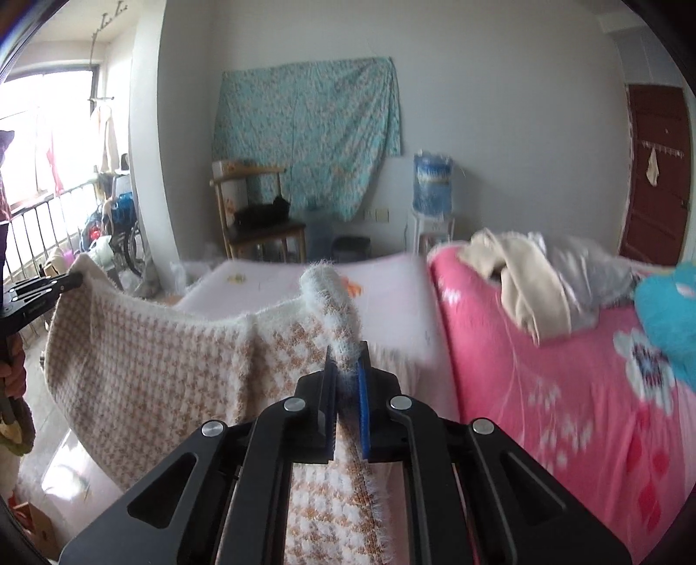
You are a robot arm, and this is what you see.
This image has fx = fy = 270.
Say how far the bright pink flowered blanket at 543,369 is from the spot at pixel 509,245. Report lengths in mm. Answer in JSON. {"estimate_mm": 304}
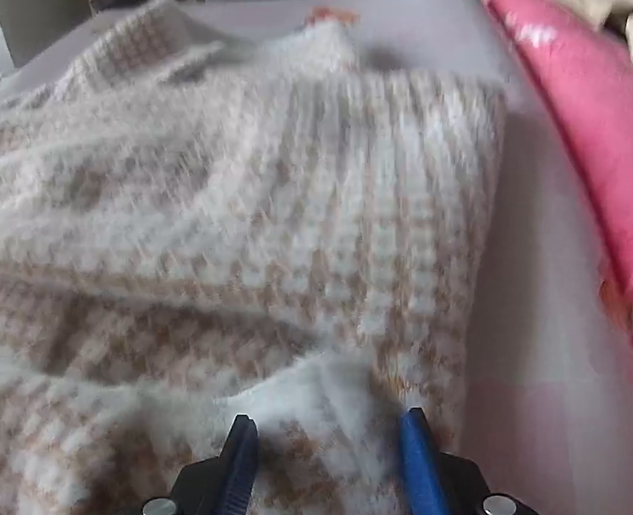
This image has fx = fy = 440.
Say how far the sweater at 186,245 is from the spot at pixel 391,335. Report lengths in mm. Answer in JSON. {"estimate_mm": 80}
